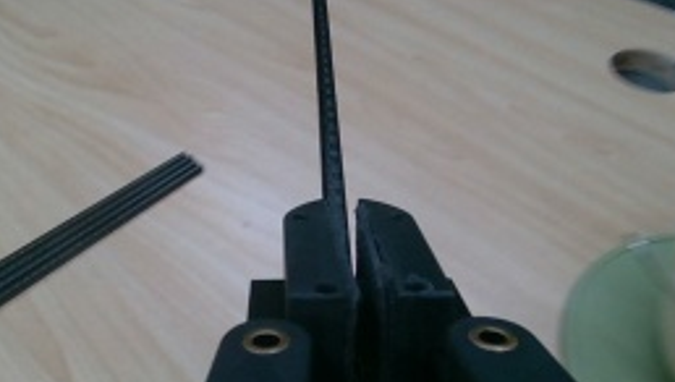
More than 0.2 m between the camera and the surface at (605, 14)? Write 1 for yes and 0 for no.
1
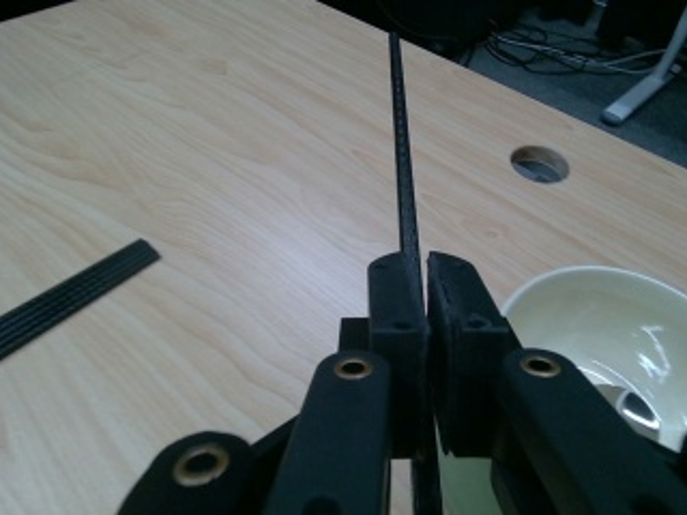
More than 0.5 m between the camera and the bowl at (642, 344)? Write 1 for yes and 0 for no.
0
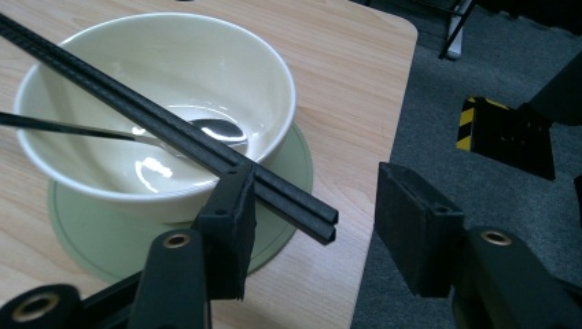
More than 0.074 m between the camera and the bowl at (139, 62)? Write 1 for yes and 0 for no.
1
